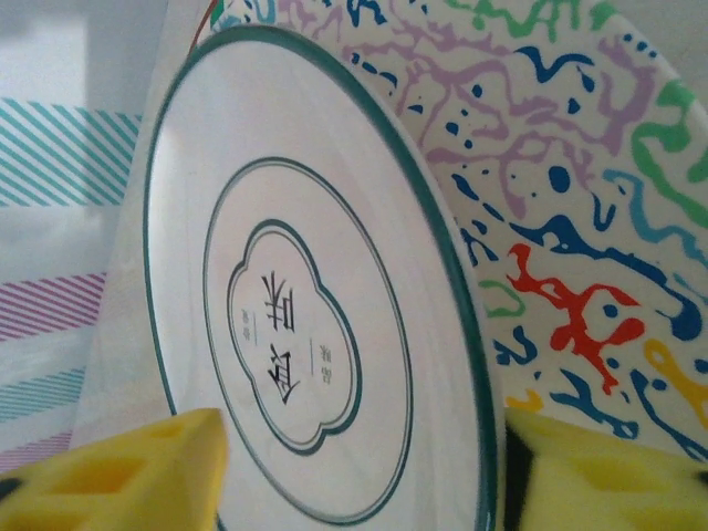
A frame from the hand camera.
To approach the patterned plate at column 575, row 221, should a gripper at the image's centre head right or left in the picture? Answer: Right.
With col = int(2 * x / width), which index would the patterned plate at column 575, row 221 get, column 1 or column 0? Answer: Column 1.
